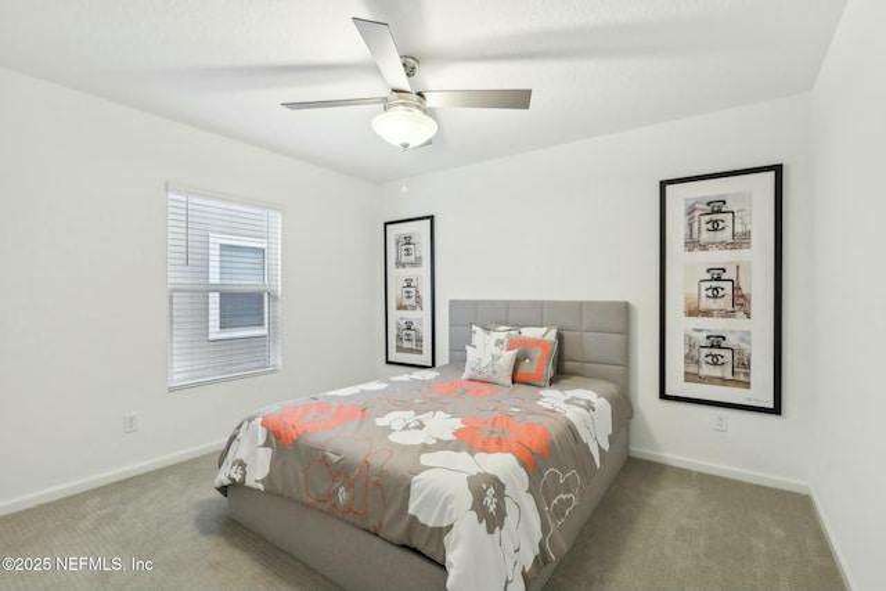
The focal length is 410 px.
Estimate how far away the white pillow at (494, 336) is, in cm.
322.3
